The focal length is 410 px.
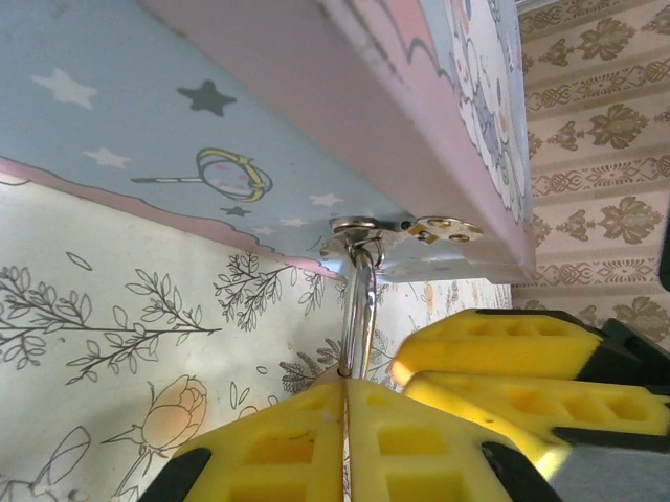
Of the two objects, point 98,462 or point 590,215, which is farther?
point 590,215

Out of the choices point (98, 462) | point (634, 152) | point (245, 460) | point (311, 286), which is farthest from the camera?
point (634, 152)

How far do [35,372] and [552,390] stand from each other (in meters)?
0.115

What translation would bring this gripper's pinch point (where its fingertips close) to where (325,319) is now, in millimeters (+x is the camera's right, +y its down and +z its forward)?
(-7, -8, 68)

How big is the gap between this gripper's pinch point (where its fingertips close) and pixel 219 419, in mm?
41

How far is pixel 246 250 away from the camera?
127 millimetres

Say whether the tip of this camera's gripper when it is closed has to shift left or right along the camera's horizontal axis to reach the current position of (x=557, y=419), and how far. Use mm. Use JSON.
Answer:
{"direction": "right", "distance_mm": 50}

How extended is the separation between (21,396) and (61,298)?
1.9cm

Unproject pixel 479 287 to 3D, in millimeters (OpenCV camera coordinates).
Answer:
(142, 36, 408)

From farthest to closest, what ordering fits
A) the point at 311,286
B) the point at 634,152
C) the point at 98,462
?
the point at 634,152 > the point at 311,286 > the point at 98,462

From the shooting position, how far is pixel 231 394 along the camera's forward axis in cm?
11.6

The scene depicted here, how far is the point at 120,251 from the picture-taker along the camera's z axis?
0.301 feet

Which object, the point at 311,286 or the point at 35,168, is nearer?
the point at 35,168

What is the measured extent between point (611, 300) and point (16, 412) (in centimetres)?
66.5

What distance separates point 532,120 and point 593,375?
63.0 cm

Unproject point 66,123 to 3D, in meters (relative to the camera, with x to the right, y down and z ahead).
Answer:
(-0.041, -0.019, 0.060)

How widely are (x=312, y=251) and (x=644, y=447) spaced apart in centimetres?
9.3

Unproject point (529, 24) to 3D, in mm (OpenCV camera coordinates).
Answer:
(321, -382, 679)

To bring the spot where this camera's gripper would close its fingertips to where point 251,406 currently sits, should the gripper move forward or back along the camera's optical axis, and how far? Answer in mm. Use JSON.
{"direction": "forward", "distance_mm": 29}

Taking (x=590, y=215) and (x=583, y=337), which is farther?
(x=590, y=215)

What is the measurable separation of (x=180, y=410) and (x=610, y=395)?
0.109m

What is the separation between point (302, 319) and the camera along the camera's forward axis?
5.86 inches

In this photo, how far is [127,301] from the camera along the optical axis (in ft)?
0.302

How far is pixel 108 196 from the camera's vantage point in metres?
0.084

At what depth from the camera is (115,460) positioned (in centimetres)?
8.6

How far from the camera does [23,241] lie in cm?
7.6

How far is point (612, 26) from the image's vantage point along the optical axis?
61.4cm
